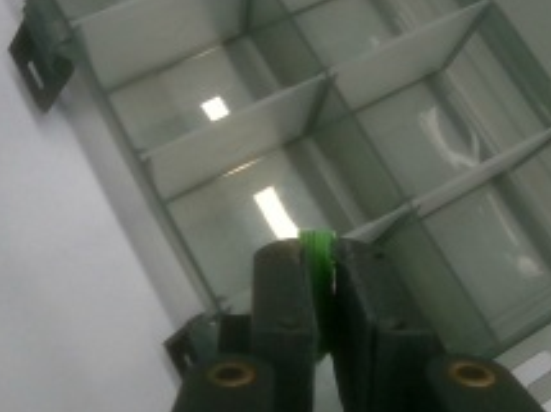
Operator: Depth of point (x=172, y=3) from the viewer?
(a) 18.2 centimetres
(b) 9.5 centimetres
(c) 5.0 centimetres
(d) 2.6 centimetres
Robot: a
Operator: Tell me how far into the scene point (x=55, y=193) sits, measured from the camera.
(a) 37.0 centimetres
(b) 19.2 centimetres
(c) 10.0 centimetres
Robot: b
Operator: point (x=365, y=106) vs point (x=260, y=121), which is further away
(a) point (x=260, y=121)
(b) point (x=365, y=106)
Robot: b
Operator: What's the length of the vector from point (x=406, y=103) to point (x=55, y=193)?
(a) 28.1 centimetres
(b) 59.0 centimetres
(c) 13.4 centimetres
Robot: c
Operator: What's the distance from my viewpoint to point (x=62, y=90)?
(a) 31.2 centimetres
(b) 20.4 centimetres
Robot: b
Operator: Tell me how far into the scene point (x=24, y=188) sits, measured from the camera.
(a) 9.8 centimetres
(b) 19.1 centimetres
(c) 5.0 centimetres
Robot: b
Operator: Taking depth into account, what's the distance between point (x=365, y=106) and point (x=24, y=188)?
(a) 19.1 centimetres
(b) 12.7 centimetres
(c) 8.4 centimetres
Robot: b
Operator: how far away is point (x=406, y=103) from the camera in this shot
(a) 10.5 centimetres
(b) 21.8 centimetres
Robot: b
